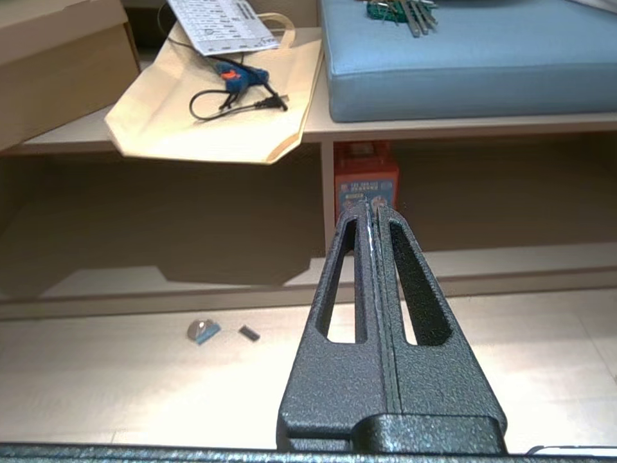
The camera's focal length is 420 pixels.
Of the spot at (312, 151) and the spot at (537, 191), which lies nearer to the camera?
the spot at (537, 191)

Of the spot at (392, 170) and the spot at (37, 181), which lies nearer to the camera?
the spot at (392, 170)

What distance separates the spot at (596, 211) from the camera? Round it.
~99 centimetres

Where along the depth axis is the spot at (273, 179), counting from the camera? Round it.
~114 centimetres

Report the point-to-point distance between the spot at (312, 151) and the spot at (273, 179). Round it.
~16 centimetres

